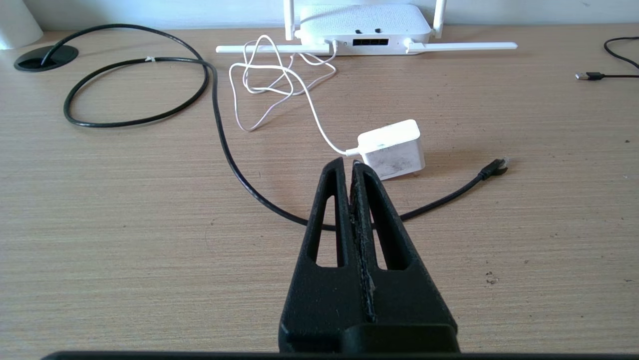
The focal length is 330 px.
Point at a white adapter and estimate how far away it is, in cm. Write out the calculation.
Pixel: (389, 145)
Edges: (363, 159), (420, 143)
Apparent size = sqrt((420 - 363)^2 + (159 - 143)^2) = 59 px
Real size: about 5.6 cm
Distance from the camera = focal length * real size / apparent size = 330 * 5.6 / 59 = 31.3 cm
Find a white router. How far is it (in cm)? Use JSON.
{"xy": [382, 29], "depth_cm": 49.4}
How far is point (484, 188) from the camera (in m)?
0.324
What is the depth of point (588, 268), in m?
0.267
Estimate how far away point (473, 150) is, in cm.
36.2
